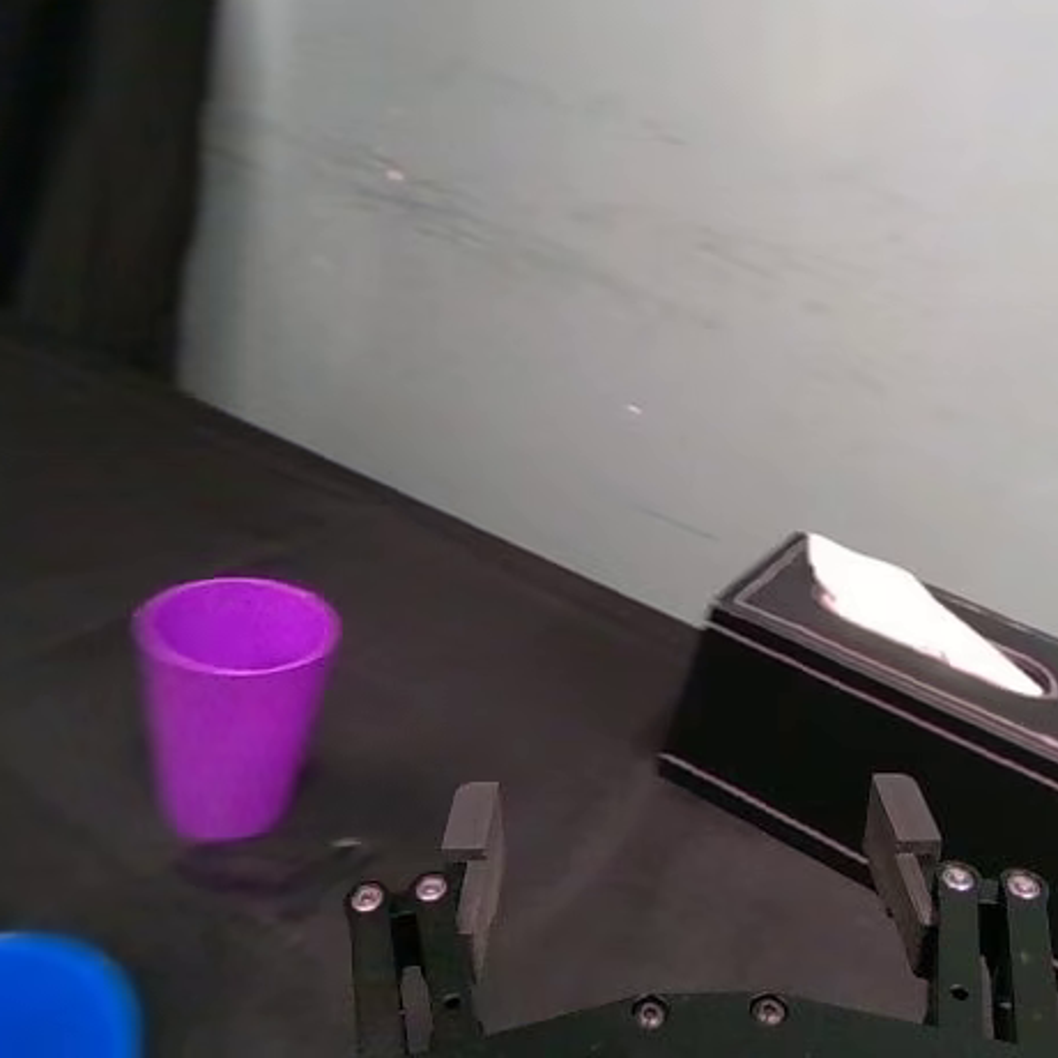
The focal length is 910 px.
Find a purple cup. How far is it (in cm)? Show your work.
Position in the image: (233, 649)
Endpoints: (229, 579), (265, 831)
Apparent size = √((265 - 229)² + (831 - 579)²) = 255 px
Actual size ≈ 9.5 cm
Depth = focal length × actual size / apparent size = 910 × 9.5 / 255 = 33.9 cm
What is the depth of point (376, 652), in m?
0.461
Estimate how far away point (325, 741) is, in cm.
39.3
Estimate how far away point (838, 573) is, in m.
0.419
